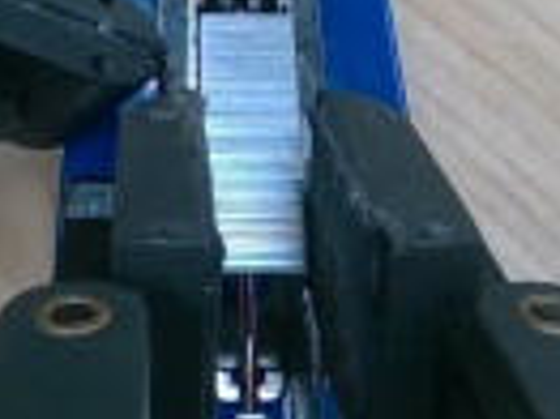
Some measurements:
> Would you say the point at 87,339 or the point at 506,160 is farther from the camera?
The point at 506,160
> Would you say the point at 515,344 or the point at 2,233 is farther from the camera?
The point at 2,233
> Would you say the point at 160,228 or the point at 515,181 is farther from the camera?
The point at 515,181
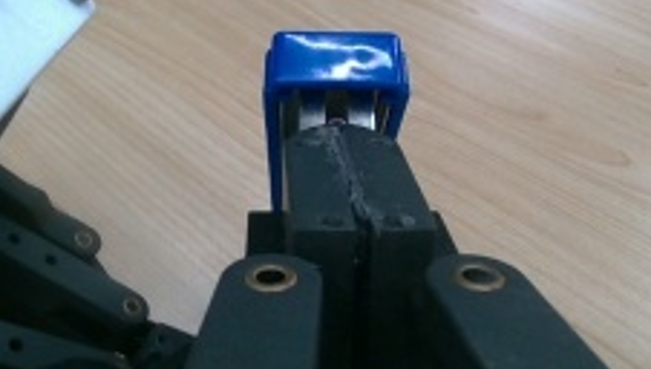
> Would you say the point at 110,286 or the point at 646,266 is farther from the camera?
The point at 646,266
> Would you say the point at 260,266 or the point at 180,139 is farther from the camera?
The point at 180,139
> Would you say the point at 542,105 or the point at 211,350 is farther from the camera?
The point at 542,105
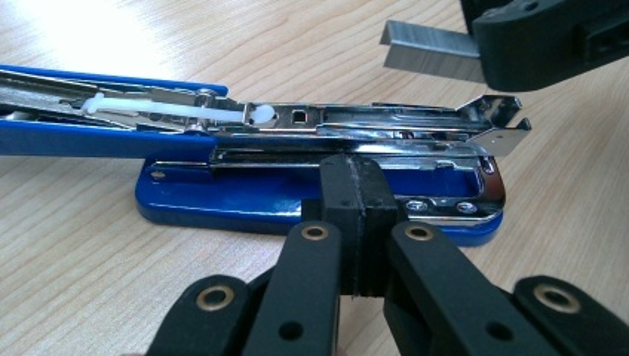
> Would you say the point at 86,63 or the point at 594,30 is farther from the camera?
The point at 86,63
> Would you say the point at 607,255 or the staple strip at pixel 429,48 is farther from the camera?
The point at 607,255
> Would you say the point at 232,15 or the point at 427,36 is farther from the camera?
The point at 232,15
